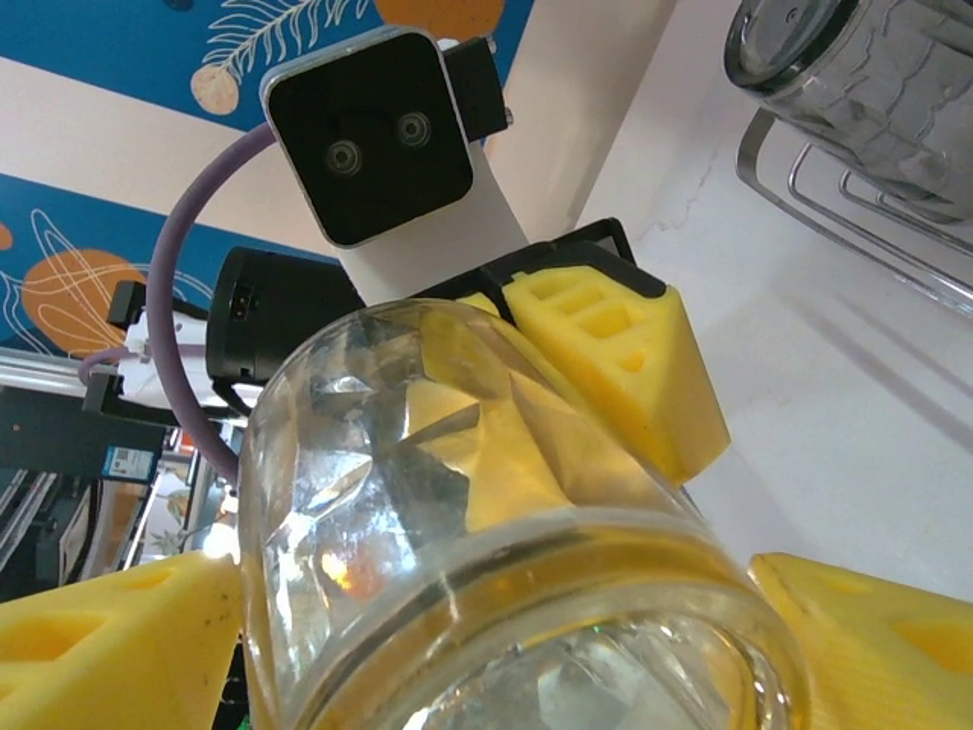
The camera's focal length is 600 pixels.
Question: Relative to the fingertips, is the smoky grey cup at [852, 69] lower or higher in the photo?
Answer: Higher

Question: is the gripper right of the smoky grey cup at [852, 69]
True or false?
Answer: False

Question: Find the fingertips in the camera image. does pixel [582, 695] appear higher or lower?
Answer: Lower

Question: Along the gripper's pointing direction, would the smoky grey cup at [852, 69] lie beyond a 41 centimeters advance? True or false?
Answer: False

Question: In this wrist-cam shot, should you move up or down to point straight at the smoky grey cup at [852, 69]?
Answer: Up

